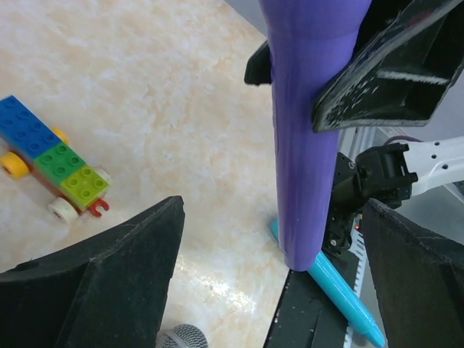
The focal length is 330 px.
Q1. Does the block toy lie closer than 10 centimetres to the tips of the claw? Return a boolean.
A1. false

